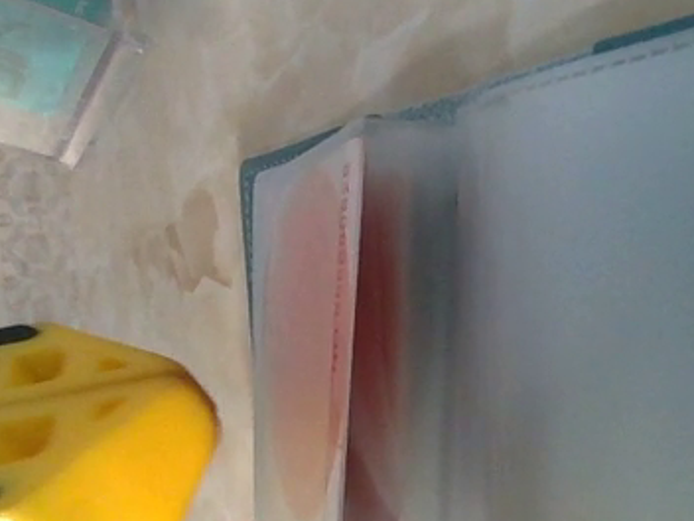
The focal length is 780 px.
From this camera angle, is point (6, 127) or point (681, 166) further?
point (6, 127)

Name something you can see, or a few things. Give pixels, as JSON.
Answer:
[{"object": "clear tray", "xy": [81, 113]}]

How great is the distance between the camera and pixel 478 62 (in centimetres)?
11.2

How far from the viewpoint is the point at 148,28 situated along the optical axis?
0.735ft

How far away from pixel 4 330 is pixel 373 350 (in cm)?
7.9

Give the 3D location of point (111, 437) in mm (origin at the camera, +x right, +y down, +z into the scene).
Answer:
(-37, 28, 119)

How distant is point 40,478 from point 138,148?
148 millimetres

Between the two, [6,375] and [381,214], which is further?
[6,375]

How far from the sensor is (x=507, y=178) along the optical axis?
108 mm

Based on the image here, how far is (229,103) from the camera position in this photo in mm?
184

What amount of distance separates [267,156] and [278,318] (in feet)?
0.134

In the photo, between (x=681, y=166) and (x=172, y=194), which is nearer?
(x=681, y=166)

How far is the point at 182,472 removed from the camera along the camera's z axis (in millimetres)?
129

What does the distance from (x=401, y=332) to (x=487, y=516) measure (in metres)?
0.029

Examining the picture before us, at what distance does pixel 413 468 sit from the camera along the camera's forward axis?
11.7 centimetres

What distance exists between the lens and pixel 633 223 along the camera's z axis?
0.090 meters

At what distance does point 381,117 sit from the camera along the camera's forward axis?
0.423ft

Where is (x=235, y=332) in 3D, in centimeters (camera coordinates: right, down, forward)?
(-2.8, 1.8, 19.4)
